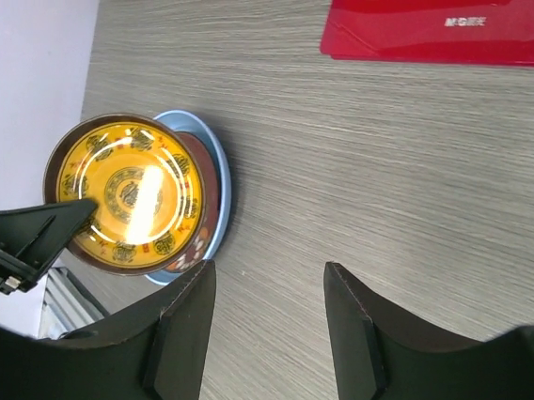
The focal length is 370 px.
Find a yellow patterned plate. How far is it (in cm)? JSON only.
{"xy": [126, 161], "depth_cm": 33.9}
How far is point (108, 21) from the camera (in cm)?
58.3
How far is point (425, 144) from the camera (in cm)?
25.7
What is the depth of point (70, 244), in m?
0.340
